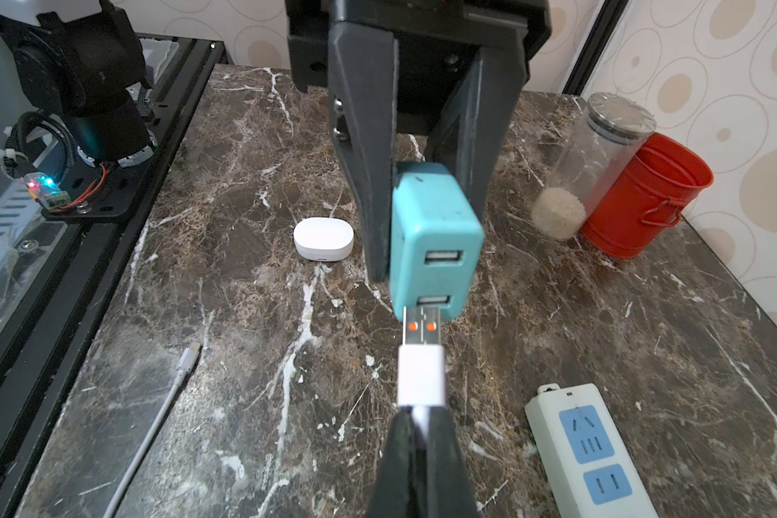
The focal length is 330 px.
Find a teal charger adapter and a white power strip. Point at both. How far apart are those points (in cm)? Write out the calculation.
Teal charger adapter: pixel (436, 228), depth ≈ 9.8 cm
White power strip: pixel (605, 504), depth ≈ 22.9 cm
Difference in the image plane ≈ 21.3 cm
Depth difference = 22.9 - 9.8 = 13.1 cm
Total distance = sqrt(difference in the image plane^2 + depth difference^2) = sqrt(21.3^2 + 13.1^2) = 25.0 cm
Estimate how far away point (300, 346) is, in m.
0.291
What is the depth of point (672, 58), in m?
0.561
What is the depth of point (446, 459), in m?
0.074
